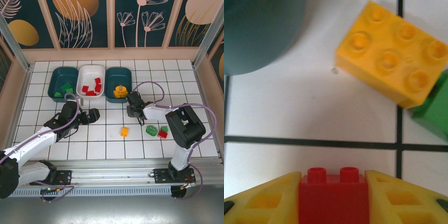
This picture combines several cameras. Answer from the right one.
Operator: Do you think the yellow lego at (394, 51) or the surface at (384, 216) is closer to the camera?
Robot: the surface at (384, 216)
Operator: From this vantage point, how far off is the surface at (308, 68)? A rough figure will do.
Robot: approximately 106 mm
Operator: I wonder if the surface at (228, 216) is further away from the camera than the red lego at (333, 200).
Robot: no
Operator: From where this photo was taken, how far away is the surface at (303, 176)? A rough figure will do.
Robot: approximately 98 mm
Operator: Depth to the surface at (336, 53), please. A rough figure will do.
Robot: approximately 88 mm
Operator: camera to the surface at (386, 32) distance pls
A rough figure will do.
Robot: approximately 88 mm
